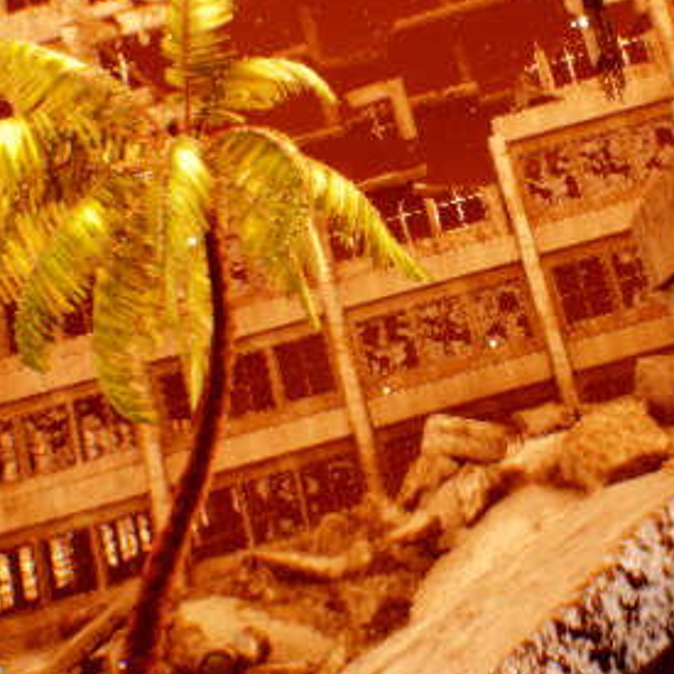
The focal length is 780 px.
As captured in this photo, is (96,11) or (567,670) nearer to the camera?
(567,670)

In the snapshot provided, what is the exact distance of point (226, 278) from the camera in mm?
8872

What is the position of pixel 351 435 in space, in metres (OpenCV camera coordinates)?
(0.55, 2.30, 19.66)

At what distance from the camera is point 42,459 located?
71.1 meters

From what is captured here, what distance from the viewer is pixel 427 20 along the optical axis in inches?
991

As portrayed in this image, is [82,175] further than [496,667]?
Yes

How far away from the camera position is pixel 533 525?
40.3ft

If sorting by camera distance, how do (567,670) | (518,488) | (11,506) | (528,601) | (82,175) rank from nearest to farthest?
(567,670) < (528,601) < (82,175) < (518,488) < (11,506)

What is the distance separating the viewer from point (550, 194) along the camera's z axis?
26754mm

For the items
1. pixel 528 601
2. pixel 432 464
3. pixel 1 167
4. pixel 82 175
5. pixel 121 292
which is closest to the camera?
pixel 528 601

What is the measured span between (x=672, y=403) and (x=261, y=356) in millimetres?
16107

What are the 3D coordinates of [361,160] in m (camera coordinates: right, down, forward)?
(1.04, -6.39, 28.11)

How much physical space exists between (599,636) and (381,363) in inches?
923

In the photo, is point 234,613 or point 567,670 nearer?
point 567,670

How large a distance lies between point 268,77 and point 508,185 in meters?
10.1

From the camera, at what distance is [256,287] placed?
2046 centimetres

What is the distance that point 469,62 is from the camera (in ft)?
94.0

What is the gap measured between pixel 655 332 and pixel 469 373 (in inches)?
183

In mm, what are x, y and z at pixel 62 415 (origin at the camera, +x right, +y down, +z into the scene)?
(-7945, 2209, 26695)

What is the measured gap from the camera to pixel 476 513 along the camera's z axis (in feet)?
45.3

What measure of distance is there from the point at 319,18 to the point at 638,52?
12.4 m

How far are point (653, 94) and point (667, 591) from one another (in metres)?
17.2

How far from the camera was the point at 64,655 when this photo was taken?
1353 cm
